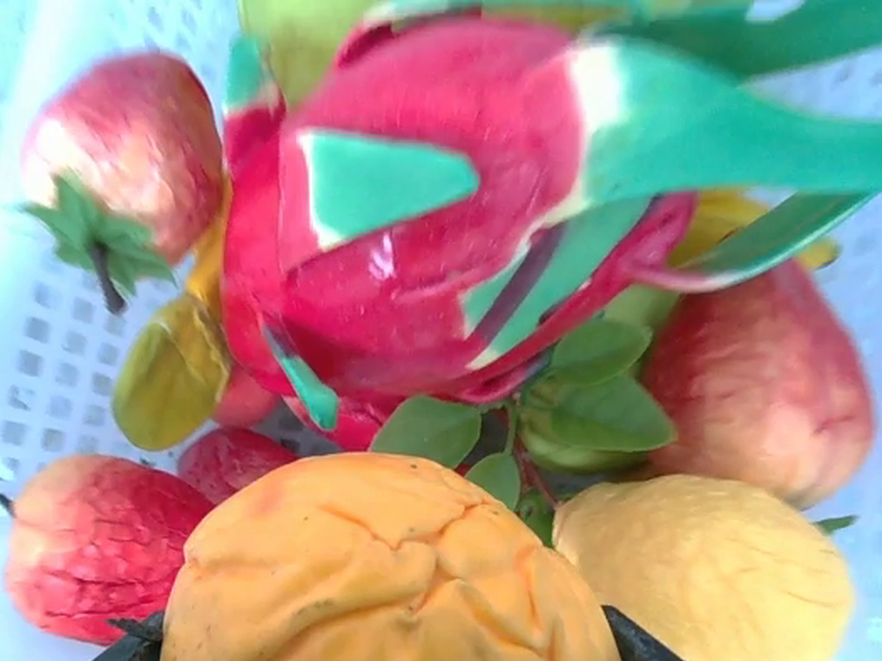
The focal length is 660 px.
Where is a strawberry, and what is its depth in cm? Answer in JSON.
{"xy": [95, 539], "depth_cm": 16.8}
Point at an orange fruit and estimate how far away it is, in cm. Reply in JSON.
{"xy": [389, 648], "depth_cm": 6.9}
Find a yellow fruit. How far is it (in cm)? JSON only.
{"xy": [709, 589], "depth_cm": 12.3}
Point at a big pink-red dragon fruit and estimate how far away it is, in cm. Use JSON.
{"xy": [414, 253], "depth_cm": 13.1}
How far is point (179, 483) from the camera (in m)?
0.19
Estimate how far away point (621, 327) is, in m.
0.16
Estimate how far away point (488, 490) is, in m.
0.17
